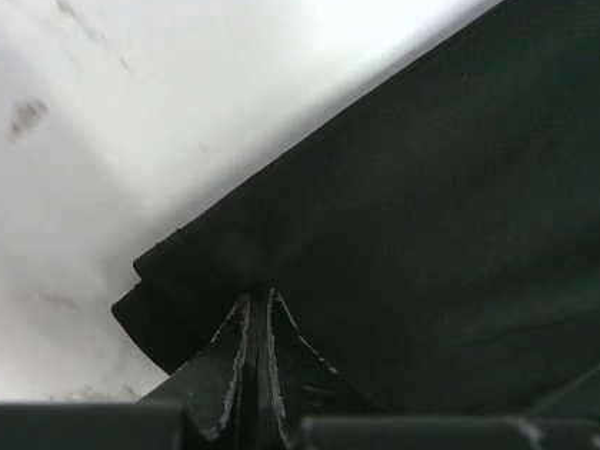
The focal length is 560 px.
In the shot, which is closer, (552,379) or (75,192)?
(75,192)

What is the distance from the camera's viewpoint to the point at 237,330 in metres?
0.11

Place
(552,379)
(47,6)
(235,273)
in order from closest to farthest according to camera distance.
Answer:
(47,6)
(235,273)
(552,379)

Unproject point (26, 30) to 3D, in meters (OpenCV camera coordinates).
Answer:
(-0.062, -0.044, 0.124)

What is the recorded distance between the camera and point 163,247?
14.3cm

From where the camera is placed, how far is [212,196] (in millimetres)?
143

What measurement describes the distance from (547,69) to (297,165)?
6.8cm

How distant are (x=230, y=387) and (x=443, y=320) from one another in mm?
91

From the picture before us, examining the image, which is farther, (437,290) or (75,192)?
(437,290)

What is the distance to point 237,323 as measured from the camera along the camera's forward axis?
11.9 cm

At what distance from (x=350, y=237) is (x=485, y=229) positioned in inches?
1.45

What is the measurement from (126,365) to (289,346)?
6.7 cm

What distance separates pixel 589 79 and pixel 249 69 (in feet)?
0.29

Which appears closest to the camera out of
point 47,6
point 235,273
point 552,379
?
point 47,6

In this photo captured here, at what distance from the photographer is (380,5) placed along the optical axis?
0.14 meters

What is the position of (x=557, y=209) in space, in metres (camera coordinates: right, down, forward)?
(0.070, -0.004, 0.156)

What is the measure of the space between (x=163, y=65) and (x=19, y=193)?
47 millimetres

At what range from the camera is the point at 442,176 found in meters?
0.15

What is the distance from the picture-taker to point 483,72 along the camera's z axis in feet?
0.47

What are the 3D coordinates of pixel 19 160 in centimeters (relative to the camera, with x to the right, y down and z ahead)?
(-6.8, -1.6, 13.1)

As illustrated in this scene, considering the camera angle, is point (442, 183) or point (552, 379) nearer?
point (442, 183)

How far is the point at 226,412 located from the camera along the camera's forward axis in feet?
0.24

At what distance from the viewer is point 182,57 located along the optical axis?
0.433 ft
